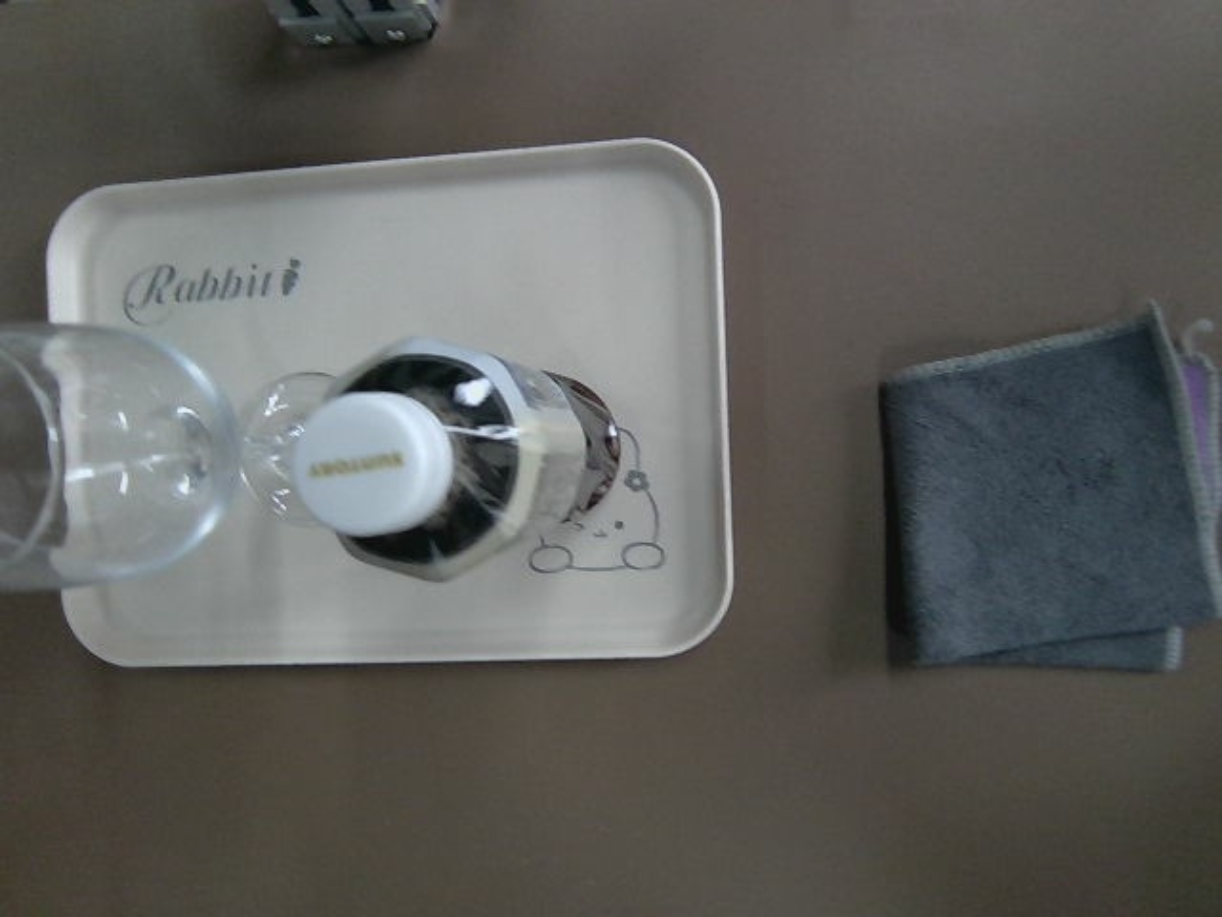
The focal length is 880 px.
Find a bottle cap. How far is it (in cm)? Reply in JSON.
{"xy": [388, 495], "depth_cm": 20.3}
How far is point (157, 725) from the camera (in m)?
0.417
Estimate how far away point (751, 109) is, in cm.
37.7
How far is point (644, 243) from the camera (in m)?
0.383
